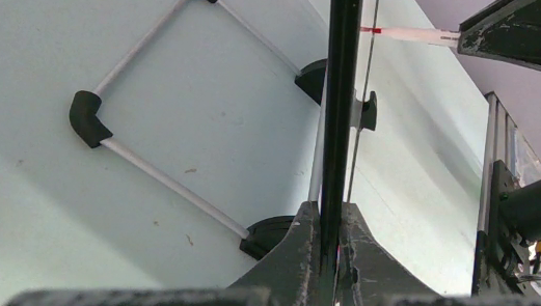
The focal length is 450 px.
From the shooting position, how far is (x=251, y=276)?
0.087 m

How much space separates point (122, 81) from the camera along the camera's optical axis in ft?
0.777

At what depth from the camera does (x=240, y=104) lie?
288 millimetres

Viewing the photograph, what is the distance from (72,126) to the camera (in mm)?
208

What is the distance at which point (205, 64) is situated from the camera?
11.16 inches

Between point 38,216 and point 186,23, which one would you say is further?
point 186,23

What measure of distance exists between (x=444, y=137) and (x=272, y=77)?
0.873 ft

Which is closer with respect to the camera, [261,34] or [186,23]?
[186,23]

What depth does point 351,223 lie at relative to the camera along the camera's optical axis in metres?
0.116

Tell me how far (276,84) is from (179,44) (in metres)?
0.077

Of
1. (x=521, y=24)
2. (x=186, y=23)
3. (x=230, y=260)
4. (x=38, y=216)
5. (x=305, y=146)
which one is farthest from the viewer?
(x=305, y=146)

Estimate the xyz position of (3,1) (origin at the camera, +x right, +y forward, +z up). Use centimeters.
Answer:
(-11.6, 21.6, 6.7)

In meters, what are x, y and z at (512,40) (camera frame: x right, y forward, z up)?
(0.149, 0.256, 0.069)

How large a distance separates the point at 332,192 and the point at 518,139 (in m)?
0.700

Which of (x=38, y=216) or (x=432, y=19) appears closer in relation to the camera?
(x=38, y=216)

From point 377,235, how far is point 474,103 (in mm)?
405

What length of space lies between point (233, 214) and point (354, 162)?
0.136 metres

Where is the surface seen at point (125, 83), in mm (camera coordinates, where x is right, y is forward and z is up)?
(-72, 238, 35)

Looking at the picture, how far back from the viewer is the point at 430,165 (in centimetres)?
43.6

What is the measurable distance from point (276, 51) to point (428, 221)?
19.7 centimetres

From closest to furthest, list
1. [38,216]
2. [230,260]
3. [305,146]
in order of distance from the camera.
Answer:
[38,216] → [230,260] → [305,146]

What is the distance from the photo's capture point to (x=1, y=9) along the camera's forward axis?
213 millimetres

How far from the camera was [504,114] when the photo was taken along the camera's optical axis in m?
0.684
